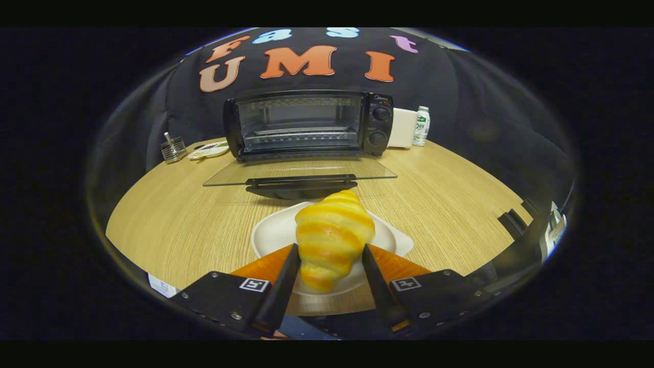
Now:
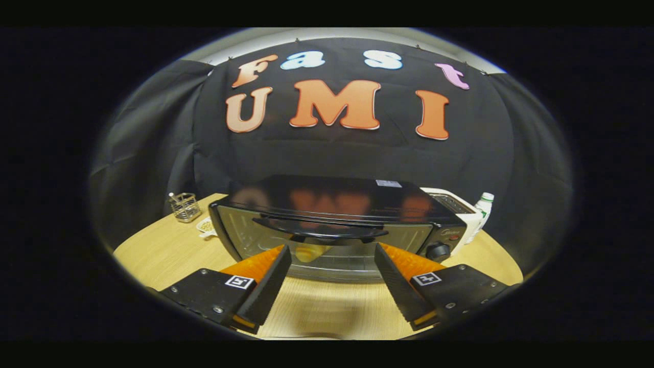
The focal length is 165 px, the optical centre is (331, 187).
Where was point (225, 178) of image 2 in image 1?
[198, 134]
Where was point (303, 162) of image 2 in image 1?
hidden
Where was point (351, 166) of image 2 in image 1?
hidden
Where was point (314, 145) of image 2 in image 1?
[281, 91]
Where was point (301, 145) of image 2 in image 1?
[270, 92]
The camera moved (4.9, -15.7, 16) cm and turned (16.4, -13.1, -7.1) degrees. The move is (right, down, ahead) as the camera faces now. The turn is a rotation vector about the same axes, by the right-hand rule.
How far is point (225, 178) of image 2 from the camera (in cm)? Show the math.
In image 1: (198, 134)
Lens distortion: too large to triangulate
Estimated depth ≈ 81.0 cm
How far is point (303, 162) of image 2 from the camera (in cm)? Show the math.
In image 1: hidden, so can't triangulate
Estimated depth ≈ 71.3 cm
